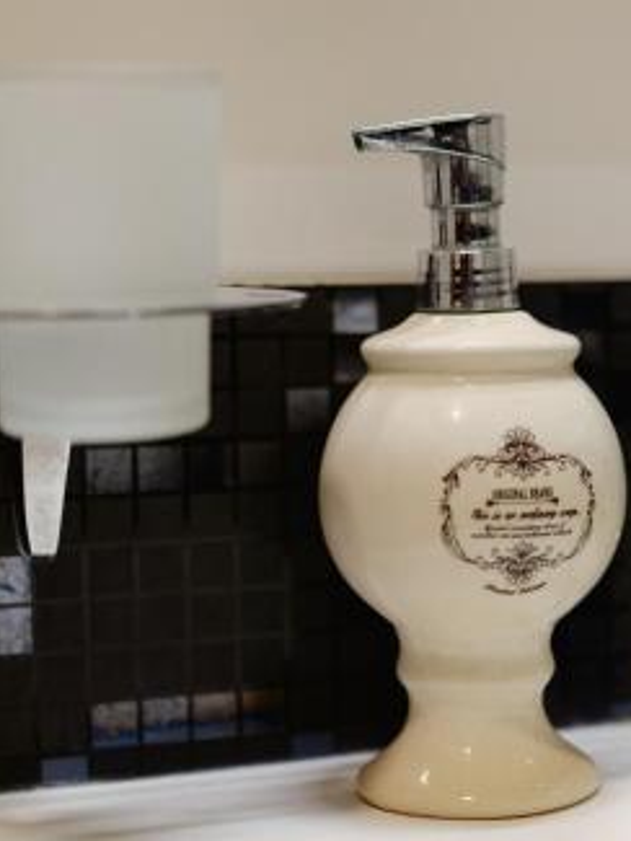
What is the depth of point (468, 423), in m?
0.63
